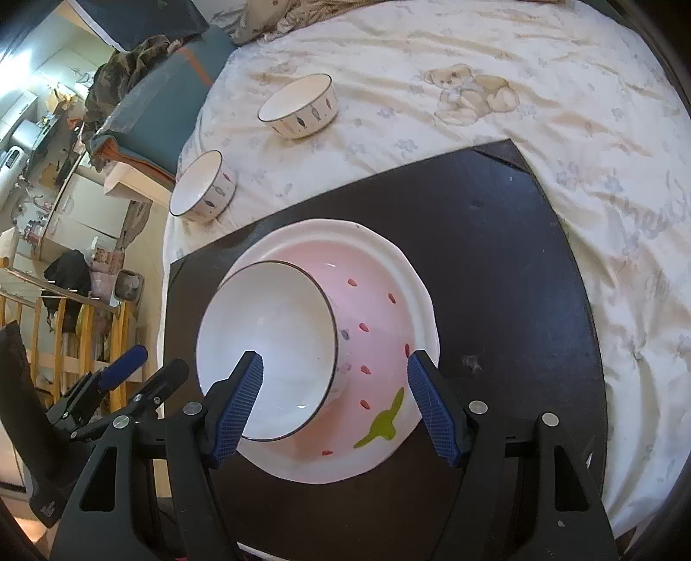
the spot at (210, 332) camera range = 0.198m
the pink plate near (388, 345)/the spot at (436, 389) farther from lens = the pink plate near (388, 345)
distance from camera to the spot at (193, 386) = 0.269m
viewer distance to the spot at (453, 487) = 0.139m
